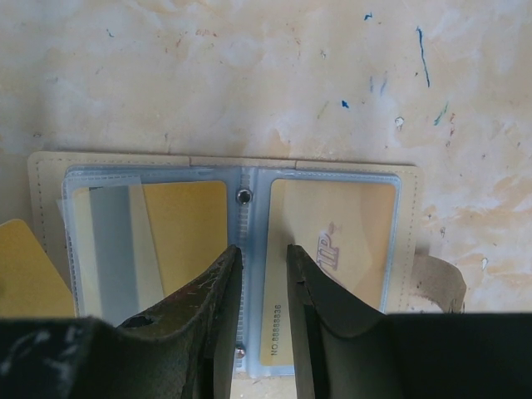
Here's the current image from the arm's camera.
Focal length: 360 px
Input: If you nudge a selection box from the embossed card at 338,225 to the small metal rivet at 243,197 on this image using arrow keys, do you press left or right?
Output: Left
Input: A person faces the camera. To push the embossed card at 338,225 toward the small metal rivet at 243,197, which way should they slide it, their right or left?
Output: Right
